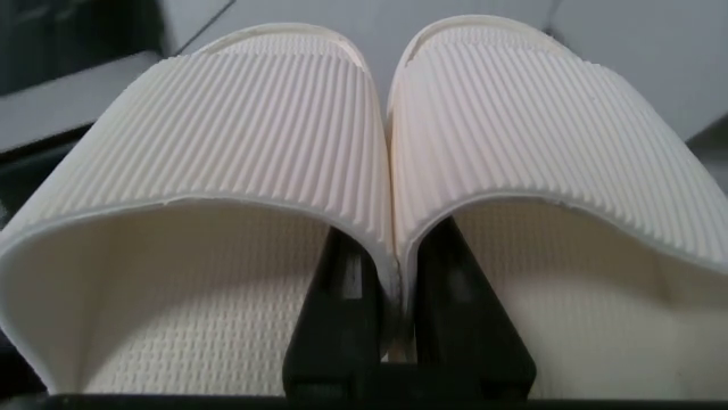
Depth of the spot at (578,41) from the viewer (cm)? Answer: 32.8 centimeters
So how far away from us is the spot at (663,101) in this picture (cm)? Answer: 26.9 centimeters
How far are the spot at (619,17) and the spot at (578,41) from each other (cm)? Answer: 4.5 centimeters
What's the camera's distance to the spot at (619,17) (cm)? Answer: 28.3 centimeters
